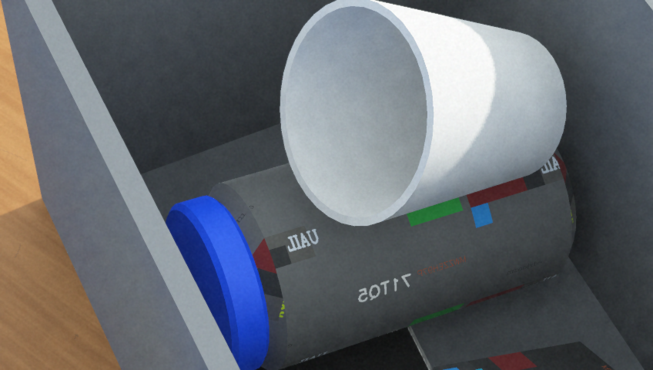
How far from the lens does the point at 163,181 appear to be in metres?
0.719

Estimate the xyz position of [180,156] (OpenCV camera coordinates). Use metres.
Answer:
(-0.064, -0.013, 0.724)

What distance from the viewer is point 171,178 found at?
2.362ft

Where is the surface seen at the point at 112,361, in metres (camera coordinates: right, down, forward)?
(-0.087, 0.072, 0.669)

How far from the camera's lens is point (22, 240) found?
0.703 metres

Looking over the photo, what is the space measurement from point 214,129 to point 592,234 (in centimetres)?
17.1

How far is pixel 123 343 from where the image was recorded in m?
0.631

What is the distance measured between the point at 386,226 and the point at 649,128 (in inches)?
4.02

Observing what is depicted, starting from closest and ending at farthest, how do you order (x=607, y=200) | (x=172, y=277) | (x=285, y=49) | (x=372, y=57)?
(x=172, y=277) < (x=372, y=57) < (x=607, y=200) < (x=285, y=49)

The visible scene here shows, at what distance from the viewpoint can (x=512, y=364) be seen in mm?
620

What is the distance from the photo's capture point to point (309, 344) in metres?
0.612

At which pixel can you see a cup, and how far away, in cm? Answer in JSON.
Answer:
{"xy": [383, 111], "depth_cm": 61.5}

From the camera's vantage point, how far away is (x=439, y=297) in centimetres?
63.0

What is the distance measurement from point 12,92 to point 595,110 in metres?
0.275

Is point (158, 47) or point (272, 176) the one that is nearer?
point (272, 176)

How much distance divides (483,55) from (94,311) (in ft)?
0.702

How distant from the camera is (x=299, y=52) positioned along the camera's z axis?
0.586 metres

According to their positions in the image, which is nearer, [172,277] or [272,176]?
[172,277]
